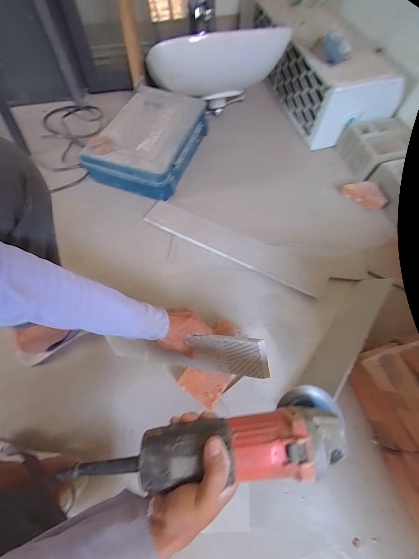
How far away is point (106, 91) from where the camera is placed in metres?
1.04

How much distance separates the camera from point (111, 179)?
77.2 cm

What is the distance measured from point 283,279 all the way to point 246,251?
5.35 inches

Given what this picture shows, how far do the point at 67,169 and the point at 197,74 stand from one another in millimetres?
578

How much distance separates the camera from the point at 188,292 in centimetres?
66.1

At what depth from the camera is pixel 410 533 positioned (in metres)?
0.44

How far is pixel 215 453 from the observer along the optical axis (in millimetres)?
230

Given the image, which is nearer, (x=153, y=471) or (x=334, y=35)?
(x=153, y=471)

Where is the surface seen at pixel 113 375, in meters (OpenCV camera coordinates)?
(-0.239, 0.238, 0.564)

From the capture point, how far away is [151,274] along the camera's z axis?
68.7 cm

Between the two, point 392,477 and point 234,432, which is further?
point 392,477

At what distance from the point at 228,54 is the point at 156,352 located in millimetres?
963

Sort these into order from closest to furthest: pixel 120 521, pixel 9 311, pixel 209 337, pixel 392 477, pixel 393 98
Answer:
pixel 120 521, pixel 9 311, pixel 209 337, pixel 392 477, pixel 393 98

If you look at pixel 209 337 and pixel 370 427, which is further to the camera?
pixel 370 427

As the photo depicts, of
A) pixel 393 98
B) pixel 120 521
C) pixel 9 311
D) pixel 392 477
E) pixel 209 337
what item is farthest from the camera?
pixel 393 98

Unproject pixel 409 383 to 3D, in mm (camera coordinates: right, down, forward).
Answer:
(352, 183, 401)

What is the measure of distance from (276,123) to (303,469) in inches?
47.20

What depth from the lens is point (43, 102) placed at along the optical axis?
3.188 feet

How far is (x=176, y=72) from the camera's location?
0.80 m

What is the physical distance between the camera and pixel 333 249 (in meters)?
0.68

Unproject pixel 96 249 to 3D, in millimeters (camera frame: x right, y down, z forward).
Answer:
(-358, -95, 718)

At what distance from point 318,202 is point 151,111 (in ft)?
2.31

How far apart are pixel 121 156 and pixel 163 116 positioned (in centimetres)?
26.2
